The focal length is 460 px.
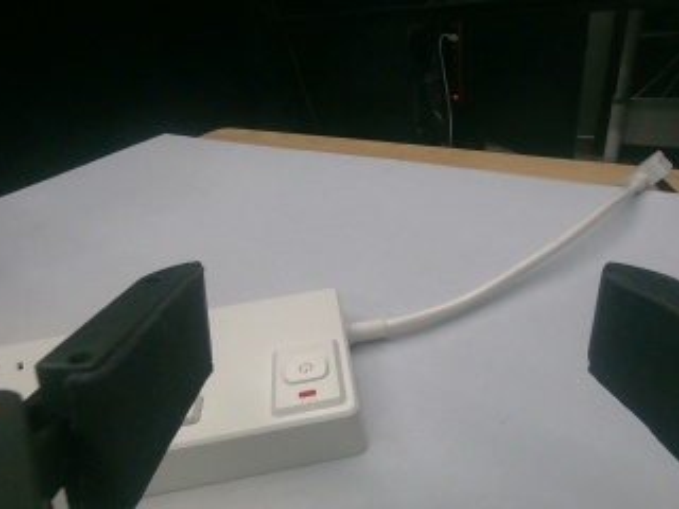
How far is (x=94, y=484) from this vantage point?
6.0cm

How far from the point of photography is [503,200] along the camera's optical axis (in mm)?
361

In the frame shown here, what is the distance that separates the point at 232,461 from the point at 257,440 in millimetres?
15

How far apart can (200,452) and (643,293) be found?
6.11 inches

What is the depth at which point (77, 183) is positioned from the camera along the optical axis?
527mm

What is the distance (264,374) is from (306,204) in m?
0.227

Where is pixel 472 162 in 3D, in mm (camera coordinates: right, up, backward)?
(137, 95, -474)

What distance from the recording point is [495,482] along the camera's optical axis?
16.7cm

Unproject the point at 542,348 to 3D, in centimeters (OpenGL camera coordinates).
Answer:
(9.8, -4.6, -22.0)

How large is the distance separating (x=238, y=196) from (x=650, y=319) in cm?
39.4

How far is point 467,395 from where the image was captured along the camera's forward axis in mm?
203

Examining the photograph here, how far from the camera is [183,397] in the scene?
3.25 inches

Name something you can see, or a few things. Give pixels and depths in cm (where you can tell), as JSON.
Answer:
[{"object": "cord", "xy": [523, 264]}, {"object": "power strip", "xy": [262, 395], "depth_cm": 18.5}]

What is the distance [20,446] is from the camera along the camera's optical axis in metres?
0.050

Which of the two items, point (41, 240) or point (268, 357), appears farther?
point (41, 240)

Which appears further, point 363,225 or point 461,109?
point 461,109

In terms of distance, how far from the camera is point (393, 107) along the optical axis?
1.807 meters

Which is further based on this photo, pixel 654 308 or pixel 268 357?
pixel 268 357
